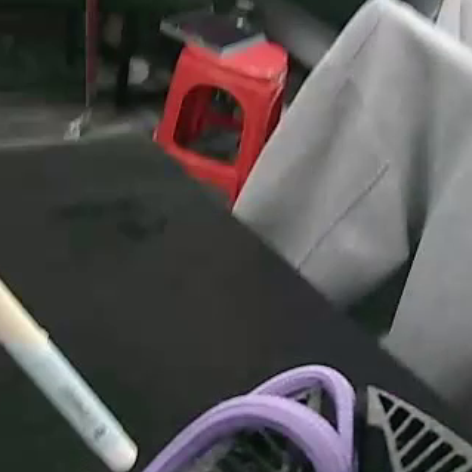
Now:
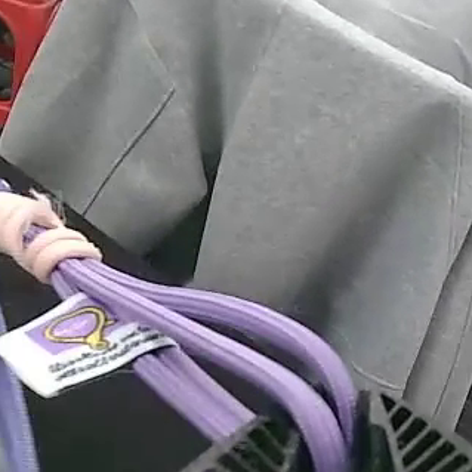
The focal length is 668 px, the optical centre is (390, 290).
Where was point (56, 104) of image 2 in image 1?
[288, 176]
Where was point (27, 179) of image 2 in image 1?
[253, 235]
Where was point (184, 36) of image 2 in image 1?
[403, 117]
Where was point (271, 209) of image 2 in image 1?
[469, 278]
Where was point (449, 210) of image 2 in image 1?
out of view
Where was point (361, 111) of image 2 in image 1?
out of view
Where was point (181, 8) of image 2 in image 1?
[403, 92]
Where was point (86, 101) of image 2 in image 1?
[313, 174]
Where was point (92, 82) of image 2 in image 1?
[319, 157]
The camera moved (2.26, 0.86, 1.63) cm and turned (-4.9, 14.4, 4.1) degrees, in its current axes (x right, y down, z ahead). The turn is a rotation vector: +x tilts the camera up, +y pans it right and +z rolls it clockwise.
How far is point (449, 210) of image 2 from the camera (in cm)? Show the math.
Match in image 1: out of view, so can't triangulate
Estimated depth ≈ 59.4 cm
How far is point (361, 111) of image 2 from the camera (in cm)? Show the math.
Match in image 1: out of view, so can't triangulate
Estimated depth ≈ 57.0 cm
